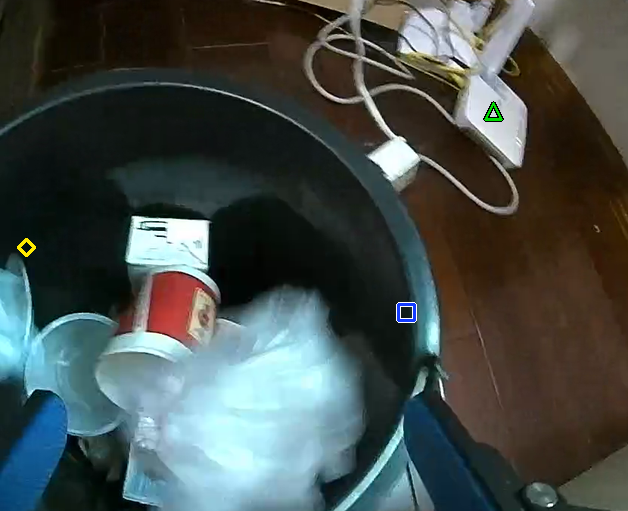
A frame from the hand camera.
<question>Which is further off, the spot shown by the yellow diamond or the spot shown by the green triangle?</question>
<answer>spot shown by the green triangle</answer>
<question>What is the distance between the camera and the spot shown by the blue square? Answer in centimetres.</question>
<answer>20</answer>
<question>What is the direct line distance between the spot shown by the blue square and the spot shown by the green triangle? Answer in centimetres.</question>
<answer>50</answer>
